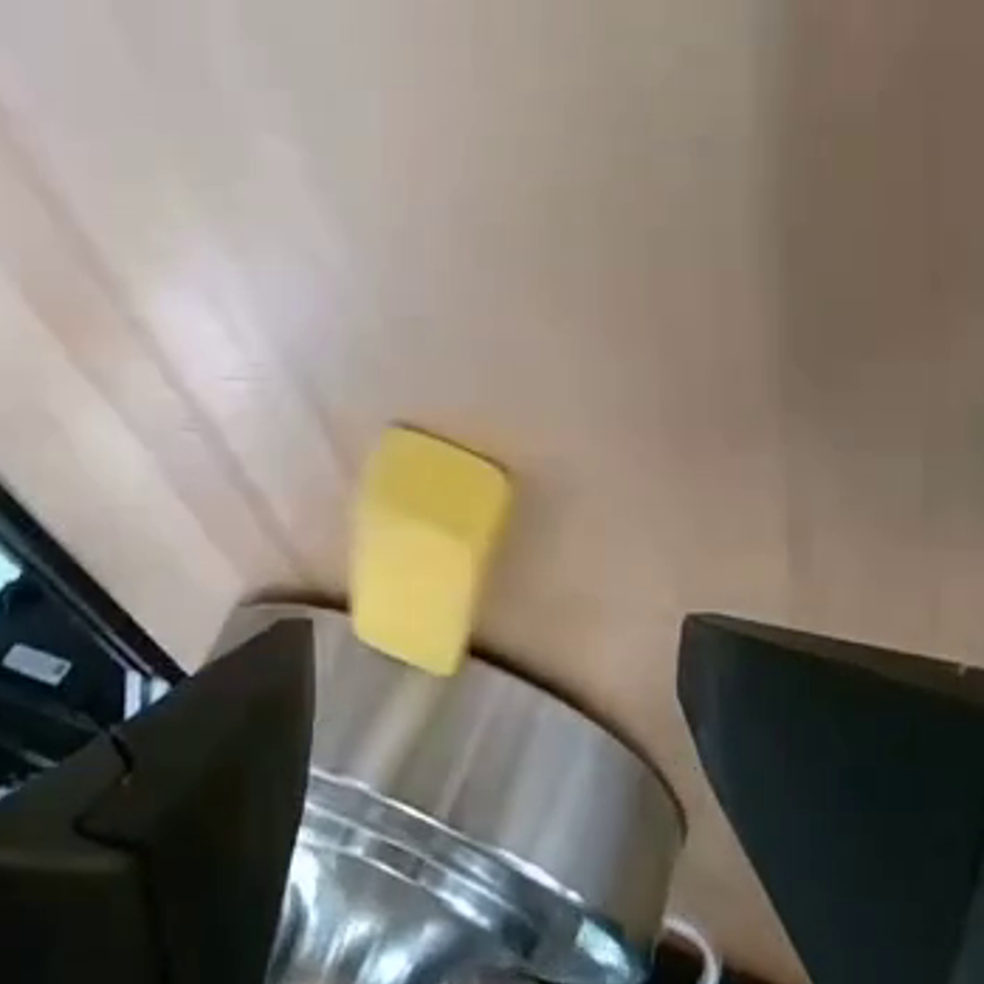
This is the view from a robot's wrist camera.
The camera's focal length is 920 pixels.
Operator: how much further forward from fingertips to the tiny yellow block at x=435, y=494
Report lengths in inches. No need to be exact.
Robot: roughly 1 inch
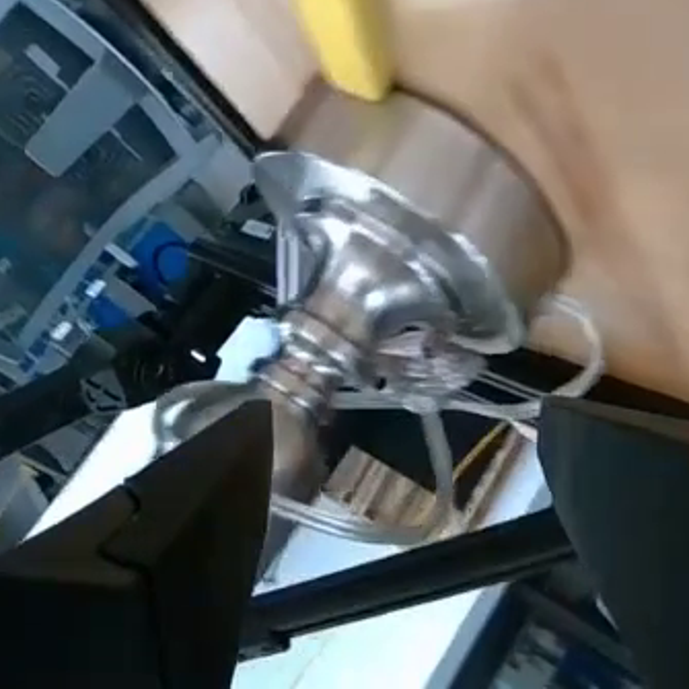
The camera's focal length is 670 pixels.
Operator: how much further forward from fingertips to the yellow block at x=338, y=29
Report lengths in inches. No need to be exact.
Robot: roughly 4 inches
